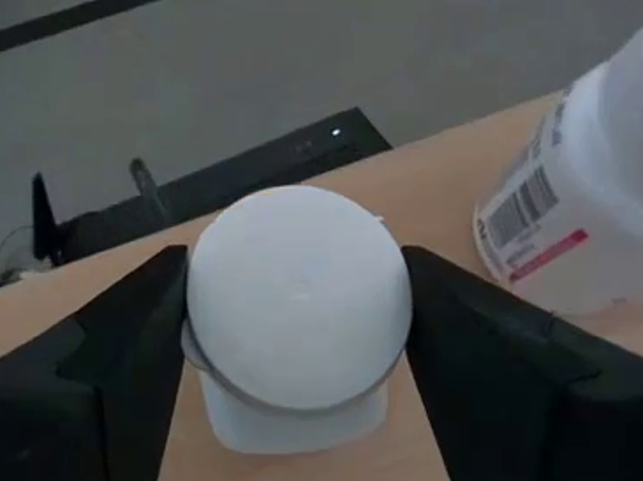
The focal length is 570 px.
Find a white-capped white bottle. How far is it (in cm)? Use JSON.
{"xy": [296, 305], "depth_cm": 9.7}
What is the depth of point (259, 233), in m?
0.103
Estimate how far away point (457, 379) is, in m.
0.082
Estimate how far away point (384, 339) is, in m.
0.095
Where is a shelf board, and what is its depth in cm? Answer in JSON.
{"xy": [457, 425], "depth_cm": 8.2}
